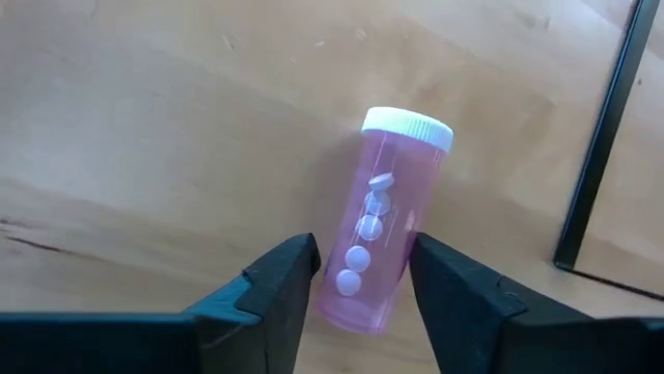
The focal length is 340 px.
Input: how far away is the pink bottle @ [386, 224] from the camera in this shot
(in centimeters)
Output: 9.0
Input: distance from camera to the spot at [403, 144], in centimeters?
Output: 8.8
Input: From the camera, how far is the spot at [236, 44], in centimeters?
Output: 9.6
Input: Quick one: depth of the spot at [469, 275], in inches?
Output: 2.9
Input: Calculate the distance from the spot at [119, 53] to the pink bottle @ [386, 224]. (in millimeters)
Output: 84
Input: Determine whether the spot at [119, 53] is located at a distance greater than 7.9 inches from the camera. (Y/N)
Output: N
